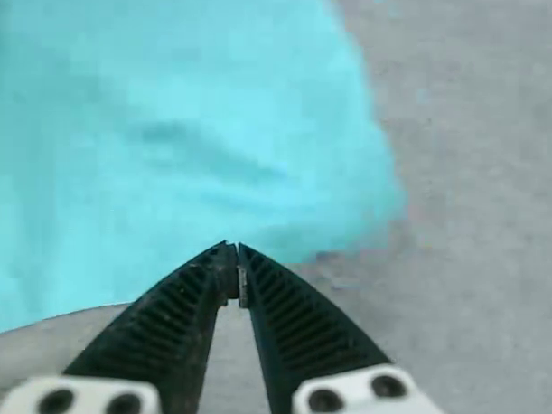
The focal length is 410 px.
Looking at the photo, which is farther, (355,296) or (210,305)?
(355,296)

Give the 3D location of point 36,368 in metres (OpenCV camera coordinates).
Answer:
(-0.118, 0.080, 0.202)

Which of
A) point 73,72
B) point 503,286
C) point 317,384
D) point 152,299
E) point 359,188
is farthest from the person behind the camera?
point 503,286

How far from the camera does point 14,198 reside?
7.19 inches

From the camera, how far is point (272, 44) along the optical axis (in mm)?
197

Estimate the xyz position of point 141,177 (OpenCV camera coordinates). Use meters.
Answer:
(-0.065, -0.014, 0.196)

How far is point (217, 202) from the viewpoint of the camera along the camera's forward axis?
20.8 cm

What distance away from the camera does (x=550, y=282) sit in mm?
289

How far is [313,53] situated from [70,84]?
0.376 ft

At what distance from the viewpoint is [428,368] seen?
0.909 ft

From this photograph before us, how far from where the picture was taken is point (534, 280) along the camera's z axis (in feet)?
0.932

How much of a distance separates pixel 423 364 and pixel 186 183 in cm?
19.6

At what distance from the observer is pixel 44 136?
0.593ft

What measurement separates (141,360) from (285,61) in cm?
15.8

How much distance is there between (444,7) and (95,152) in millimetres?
192

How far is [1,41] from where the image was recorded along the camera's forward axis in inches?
6.63

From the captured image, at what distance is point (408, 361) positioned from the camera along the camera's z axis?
271 millimetres

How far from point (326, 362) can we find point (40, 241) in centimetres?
15.9

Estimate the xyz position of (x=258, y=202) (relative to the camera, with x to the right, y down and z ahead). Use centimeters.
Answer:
(-0.9, -0.2, 21.4)

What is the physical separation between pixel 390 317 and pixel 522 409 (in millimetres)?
154

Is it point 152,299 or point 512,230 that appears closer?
point 152,299

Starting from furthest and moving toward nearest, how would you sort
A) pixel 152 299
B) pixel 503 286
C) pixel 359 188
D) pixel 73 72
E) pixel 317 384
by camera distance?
1. pixel 503 286
2. pixel 359 188
3. pixel 73 72
4. pixel 152 299
5. pixel 317 384
